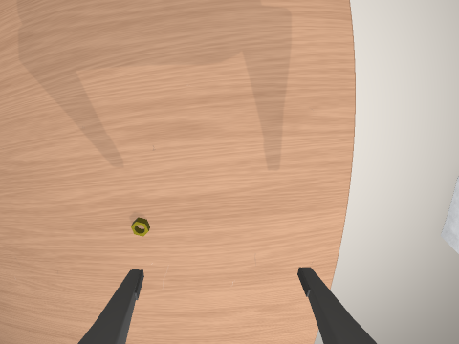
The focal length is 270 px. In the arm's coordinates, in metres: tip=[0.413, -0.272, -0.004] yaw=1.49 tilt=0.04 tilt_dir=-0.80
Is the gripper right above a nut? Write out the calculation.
Nut: pixel (142, 224)
Where the gripper would land: (219, 220)
Gap right in the picture: about -0.060 m
Gap up in the picture: about 0.000 m
Picture right, in the arm's axes = (cos(yaw), sin(yaw)) = (cos(1.49), sin(1.49)) = (0.081, 0.997)
Picture up, in the arm's axes = (-sin(yaw), cos(yaw)) = (-0.997, 0.081)
Move = gap right * picture right + gap up * picture up = -0.060 * (0.081, 0.997) + 0.000 * (-0.997, 0.081) = (-0.005, -0.060) m
New position = tip + move = (0.413, -0.272) + (-0.005, -0.060) = (0.408, -0.332) m
Length of the move = sqrt((-0.005)^2 + (-0.060)^2) = 0.060 m
Lined up (within 0.02 m)? 0.060 >= 0.02, so no
